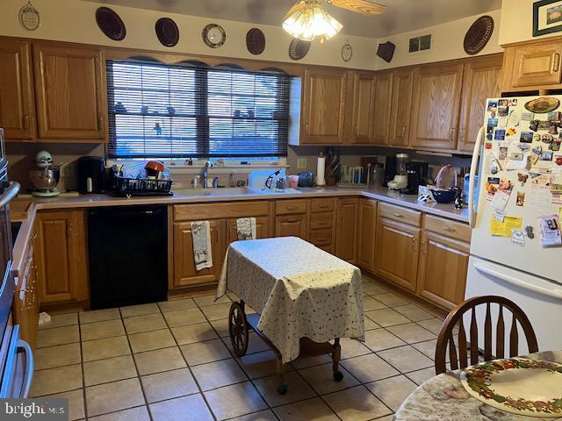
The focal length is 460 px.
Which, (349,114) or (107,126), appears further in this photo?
(349,114)

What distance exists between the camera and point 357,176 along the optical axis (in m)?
4.93

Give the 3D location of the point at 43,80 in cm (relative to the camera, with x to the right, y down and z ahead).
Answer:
(-183, -101, 359)

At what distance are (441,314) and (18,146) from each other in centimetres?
376

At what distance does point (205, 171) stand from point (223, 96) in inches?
29.9

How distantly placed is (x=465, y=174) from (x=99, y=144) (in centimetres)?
324

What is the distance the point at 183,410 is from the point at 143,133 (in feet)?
8.61

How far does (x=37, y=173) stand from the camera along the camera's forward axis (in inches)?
144

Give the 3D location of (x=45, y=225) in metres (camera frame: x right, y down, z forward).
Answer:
(-1.76, 0.11, 3.47)

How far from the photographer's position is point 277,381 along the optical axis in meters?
2.80

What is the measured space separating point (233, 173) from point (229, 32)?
1.32 metres

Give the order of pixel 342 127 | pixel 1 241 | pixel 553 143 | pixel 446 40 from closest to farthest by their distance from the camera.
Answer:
pixel 1 241 < pixel 553 143 < pixel 446 40 < pixel 342 127

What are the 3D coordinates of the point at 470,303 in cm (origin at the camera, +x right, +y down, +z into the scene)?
(69, 34, 171)

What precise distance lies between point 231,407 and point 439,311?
79.9 inches

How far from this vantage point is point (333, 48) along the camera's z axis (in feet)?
15.1

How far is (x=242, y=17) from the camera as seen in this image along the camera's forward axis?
4043mm

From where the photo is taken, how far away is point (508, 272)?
9.41ft

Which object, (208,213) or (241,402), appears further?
(208,213)

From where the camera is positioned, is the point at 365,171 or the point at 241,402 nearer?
the point at 241,402

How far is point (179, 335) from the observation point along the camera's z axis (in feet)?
11.0

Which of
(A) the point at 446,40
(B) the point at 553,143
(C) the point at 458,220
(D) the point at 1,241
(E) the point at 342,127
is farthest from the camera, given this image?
(E) the point at 342,127

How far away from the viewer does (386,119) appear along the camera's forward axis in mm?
4738

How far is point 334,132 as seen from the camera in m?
4.77
